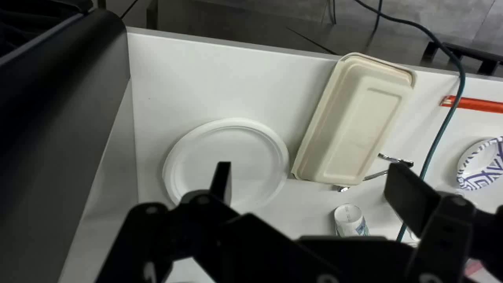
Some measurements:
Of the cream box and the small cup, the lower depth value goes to the cream box.
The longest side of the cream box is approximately 21.8 centimeters.
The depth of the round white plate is 51.7 centimeters.
